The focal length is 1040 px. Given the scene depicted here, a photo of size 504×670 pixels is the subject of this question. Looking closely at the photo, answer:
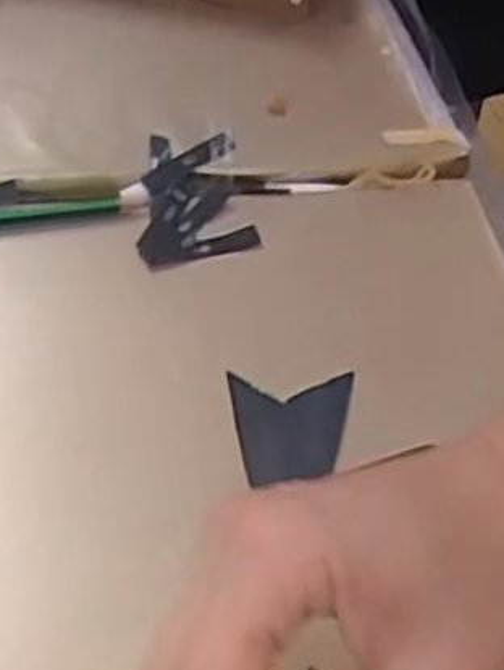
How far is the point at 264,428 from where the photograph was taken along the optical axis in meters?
0.400

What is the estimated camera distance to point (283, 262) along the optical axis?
0.453 metres

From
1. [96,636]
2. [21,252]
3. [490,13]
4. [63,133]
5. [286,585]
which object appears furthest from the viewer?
[490,13]

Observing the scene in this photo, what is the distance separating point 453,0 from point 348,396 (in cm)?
50.2

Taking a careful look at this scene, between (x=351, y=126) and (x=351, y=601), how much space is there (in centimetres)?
32.3

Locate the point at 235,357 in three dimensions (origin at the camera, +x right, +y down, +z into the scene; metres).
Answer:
(-0.007, 0.009, 0.417)

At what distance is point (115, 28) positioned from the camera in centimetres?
55.7

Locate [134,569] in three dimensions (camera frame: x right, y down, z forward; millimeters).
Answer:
(-39, 77, 352)

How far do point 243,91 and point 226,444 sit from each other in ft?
0.680

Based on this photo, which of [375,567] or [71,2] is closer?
[375,567]

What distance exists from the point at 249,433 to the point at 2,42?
26.4cm

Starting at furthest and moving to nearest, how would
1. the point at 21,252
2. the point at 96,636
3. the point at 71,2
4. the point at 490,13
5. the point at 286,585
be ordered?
the point at 490,13, the point at 71,2, the point at 21,252, the point at 96,636, the point at 286,585

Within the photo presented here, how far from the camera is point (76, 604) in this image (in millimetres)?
342

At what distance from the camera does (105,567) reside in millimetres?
351

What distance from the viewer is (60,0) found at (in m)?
0.570

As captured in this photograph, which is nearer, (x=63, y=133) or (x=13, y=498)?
(x=13, y=498)

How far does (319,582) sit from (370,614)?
0.017 metres

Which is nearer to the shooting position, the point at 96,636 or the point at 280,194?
the point at 96,636

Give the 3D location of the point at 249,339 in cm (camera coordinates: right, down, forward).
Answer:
(-0.1, 0.2, 41.9)

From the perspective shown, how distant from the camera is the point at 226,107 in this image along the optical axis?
50.7 centimetres

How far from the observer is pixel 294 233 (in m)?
0.468

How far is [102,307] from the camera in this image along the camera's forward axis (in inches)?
16.85

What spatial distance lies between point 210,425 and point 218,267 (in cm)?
8.2
